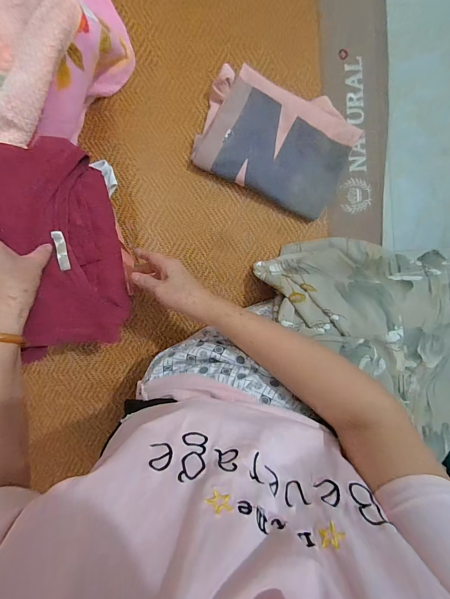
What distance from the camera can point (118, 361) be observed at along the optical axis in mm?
549

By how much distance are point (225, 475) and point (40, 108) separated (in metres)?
0.50

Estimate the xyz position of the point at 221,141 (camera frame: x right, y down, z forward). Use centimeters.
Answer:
(-0.6, -25.6, 49.4)

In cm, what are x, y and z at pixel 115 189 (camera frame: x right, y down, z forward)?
(-18.7, -18.8, 51.9)

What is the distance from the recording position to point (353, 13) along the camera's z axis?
50.5 cm

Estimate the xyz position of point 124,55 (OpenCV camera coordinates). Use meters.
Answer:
(-0.159, -0.388, 0.483)

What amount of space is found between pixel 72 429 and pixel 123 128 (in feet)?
1.74

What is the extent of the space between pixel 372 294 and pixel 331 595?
36.0 centimetres

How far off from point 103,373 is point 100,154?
1.263 ft

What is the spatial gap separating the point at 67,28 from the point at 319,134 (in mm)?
366

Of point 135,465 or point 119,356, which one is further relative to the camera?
point 119,356

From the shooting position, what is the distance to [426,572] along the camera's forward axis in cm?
19.0

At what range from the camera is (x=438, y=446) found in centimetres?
47.5

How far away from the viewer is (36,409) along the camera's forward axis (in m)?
0.54

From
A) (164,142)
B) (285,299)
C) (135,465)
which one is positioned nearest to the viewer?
(135,465)

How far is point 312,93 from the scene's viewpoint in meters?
0.52

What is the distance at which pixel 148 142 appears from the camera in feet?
1.70

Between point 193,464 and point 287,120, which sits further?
point 287,120

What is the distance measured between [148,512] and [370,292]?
0.39m

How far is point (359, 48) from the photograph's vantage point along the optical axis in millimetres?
512

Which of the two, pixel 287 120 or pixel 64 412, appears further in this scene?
pixel 64 412

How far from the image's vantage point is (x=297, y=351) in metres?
0.34

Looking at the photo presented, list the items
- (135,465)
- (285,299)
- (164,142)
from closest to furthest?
1. (135,465)
2. (285,299)
3. (164,142)
